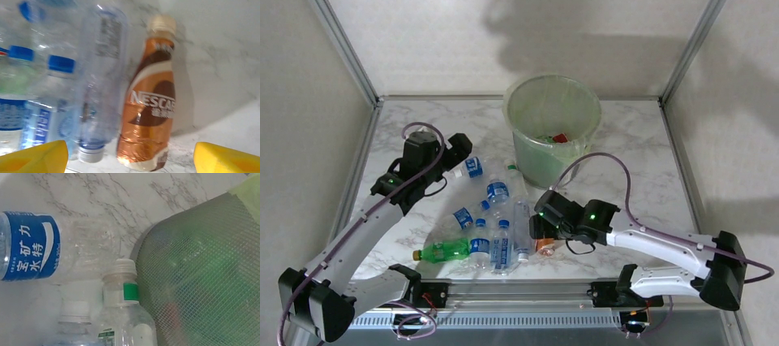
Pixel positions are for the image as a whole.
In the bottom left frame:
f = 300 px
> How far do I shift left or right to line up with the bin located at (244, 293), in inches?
Right 4.0 in.
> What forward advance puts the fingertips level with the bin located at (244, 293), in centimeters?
12.2 cm.
